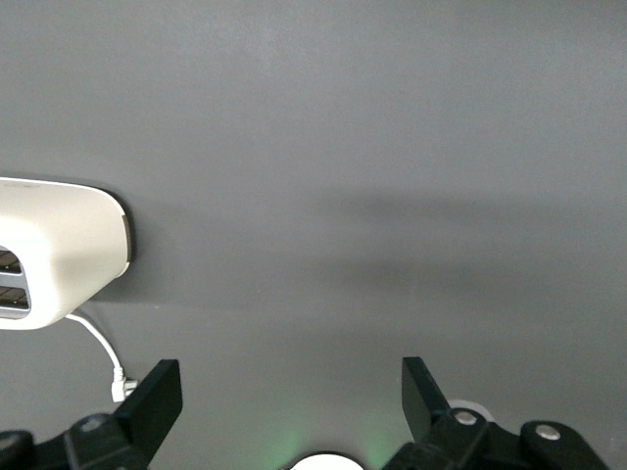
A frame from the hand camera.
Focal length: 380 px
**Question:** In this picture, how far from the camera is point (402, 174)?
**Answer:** 0.486 metres.

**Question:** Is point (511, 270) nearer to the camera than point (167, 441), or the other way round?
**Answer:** Point (511, 270).

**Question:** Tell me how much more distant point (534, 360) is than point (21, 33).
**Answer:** 0.117 metres.

